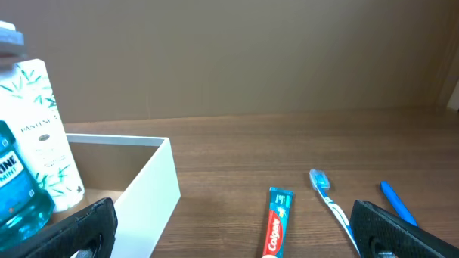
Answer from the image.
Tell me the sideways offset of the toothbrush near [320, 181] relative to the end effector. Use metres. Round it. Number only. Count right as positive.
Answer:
0.12
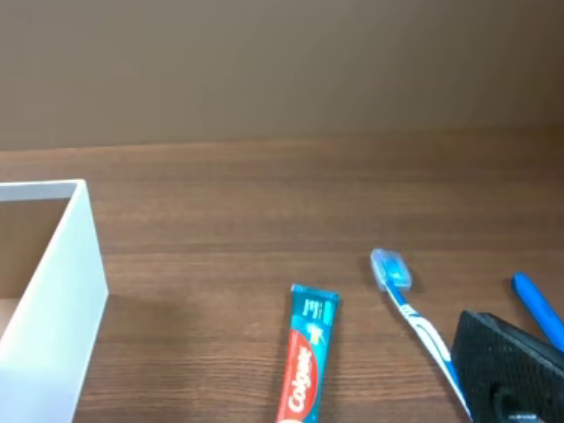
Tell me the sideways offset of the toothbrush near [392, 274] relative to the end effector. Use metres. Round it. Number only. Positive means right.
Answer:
0.12
